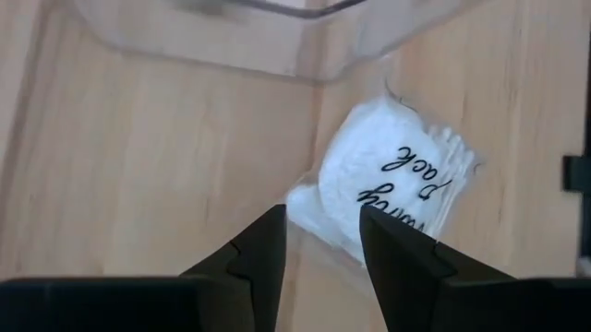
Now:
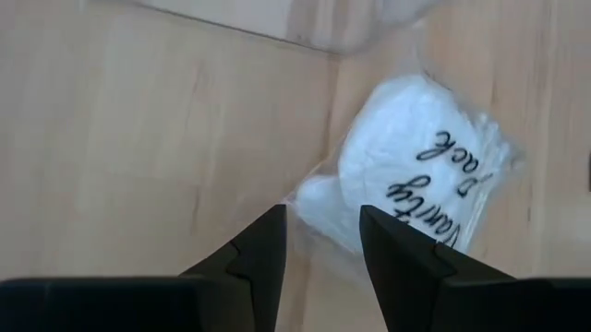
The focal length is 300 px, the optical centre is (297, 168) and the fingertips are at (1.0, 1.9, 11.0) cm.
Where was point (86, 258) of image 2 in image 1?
[121, 257]
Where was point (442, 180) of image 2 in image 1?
[405, 186]
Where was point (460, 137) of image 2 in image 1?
[421, 151]
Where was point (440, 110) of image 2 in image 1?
[403, 128]
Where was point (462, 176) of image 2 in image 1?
[422, 183]
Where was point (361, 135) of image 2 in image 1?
[337, 151]
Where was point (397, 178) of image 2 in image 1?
[366, 186]
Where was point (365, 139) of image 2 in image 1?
[339, 155]
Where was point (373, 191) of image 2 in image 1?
[346, 197]
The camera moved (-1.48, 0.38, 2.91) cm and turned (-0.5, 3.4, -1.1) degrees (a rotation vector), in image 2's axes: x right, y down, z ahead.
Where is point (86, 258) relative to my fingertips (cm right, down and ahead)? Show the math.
Same point in image 1: (121, 257)
Lens distortion: small
Corrected for the turn = (121, 257) rotated by (0.5, -3.4, 1.1) degrees = (95, 254)
Shift in x = 95 - 86 = 9 px, too small to triangulate
Depth by eye ≈ 10.6 cm
Right of the camera = (x - centre x) · depth / focal length = (86 - 297) · 10.6 / 300 = -7.5 cm
Down from the camera = (y - centre y) · depth / focal length = (258 - 168) · 10.6 / 300 = 3.2 cm
From the fingertips = (right, down, depth) - fingertips = (-7.5, 3.2, 10.6) - (1.0, 1.9, 11.0) = (-8.5, 1.3, -0.4) cm
Between the fingers? no
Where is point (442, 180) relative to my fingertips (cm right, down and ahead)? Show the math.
Same point in image 1: (405, 186)
Lens distortion: small
Corrected for the turn = (405, 186) rotated by (0.5, -3.4, 1.1) degrees = (385, 185)
Shift in x = 385 - 442 = -57 px
Pixels from centre = 385 - 297 = 88 px
Depth = (focal length · move right - pixels from centre · move ahead) / shift = (300 · (-1.48) - 88 · 2.91) / (-57) = (-444 - 256.08) / (-57) = -700.08 / (-57) = 12.3 cm
Right of the camera = (x - centre x) · depth / focal length = (442 - 297) · 12.3 / 300 = 5.9 cm
Down from the camera = (y - centre y) · depth / focal length = (180 - 168) · 12.3 / 300 = 0.5 cm
From the fingertips = (right, down, depth) - fingertips = (5.9, 0.5, 12.3) - (1.0, 1.9, 11.0) = (4.9, -1.4, 1.3) cm
Between the fingers? no
